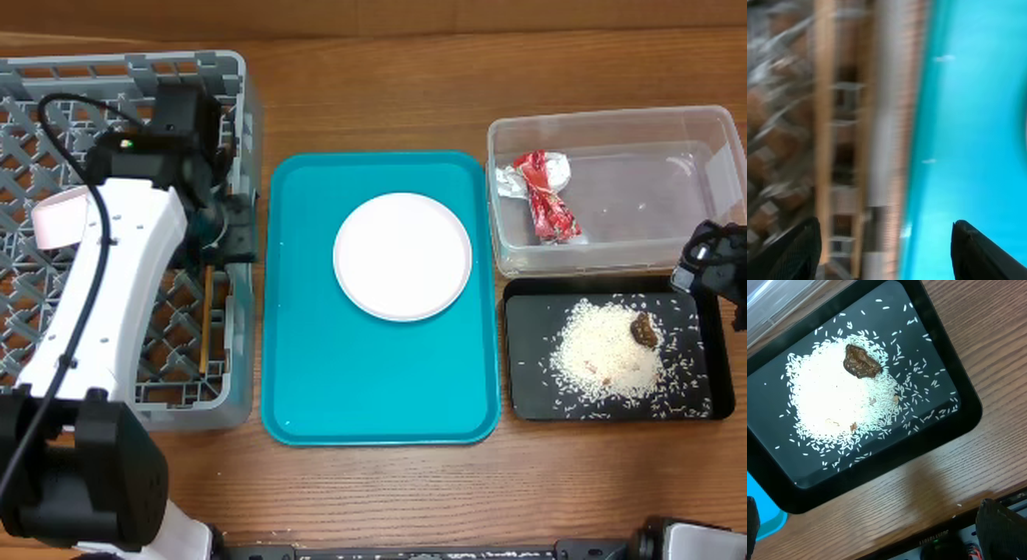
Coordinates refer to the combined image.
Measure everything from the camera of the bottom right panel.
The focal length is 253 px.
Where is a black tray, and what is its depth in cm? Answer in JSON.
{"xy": [954, 424], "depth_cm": 29.9}
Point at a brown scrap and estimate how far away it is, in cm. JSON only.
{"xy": [862, 360], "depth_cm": 28.3}
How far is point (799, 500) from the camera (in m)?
0.342
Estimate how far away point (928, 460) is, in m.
0.329
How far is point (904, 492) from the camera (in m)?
0.350
